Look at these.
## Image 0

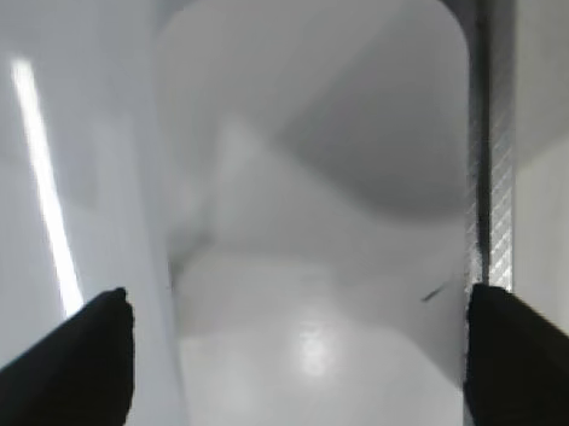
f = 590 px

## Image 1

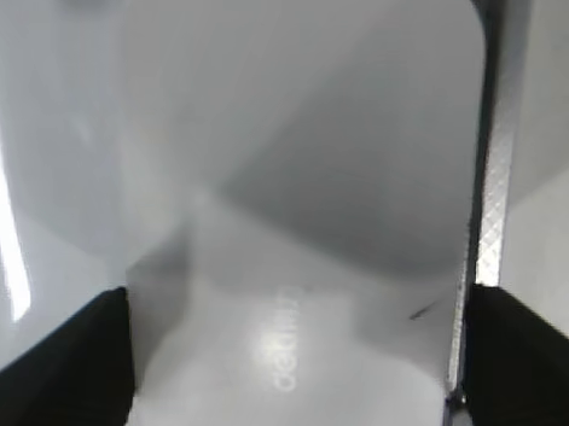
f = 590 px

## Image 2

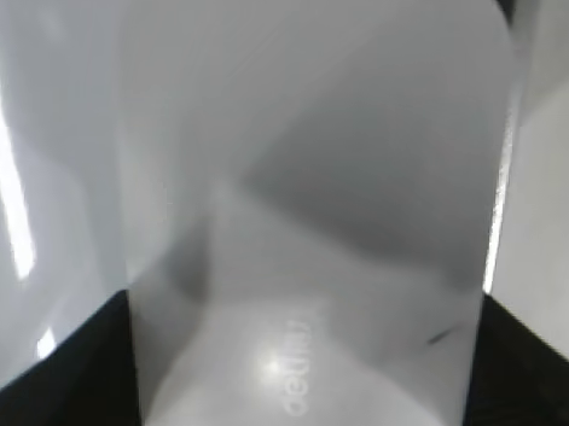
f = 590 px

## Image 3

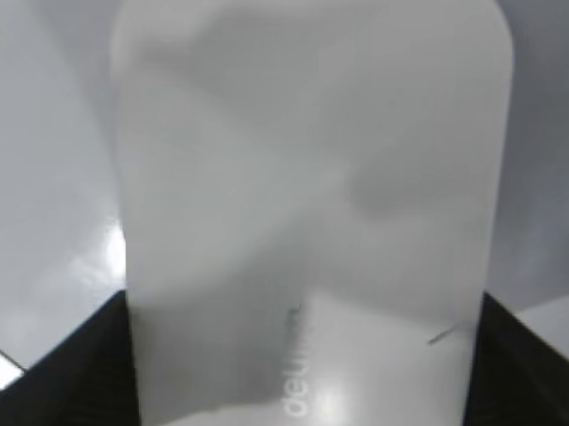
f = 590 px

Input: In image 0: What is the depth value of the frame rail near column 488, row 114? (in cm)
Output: Maybe 13.9 cm.
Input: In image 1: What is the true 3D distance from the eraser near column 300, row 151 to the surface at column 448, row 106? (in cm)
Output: Around 2.5 cm, point to point.
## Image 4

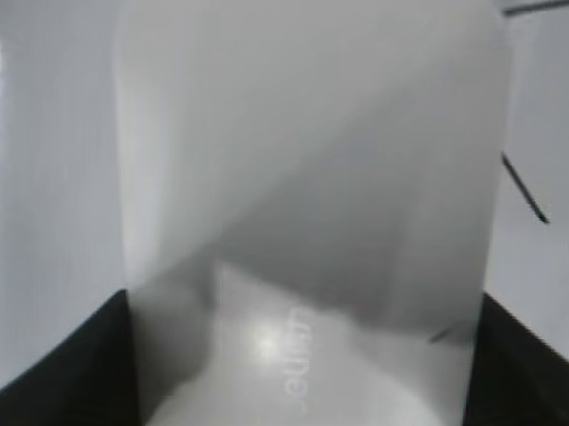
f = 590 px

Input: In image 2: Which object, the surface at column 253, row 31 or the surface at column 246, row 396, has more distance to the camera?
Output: That's the surface at column 246, row 396.
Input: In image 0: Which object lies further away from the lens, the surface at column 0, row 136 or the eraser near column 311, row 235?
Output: It's the surface at column 0, row 136.
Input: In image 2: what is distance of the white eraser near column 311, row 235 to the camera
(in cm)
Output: Depth: 9.5 cm.
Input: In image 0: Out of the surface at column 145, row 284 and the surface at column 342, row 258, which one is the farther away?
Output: The surface at column 145, row 284 is further away.
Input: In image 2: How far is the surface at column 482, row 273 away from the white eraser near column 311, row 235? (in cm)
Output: About 2.9 cm, straight-line.
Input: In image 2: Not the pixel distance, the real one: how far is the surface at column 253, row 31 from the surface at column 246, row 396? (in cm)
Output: Roughly 6.4 cm in a straight line.
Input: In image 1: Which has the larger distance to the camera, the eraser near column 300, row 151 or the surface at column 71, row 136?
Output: That's the surface at column 71, row 136.
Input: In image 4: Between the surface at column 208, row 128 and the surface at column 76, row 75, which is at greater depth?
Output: The surface at column 76, row 75 is deeper.
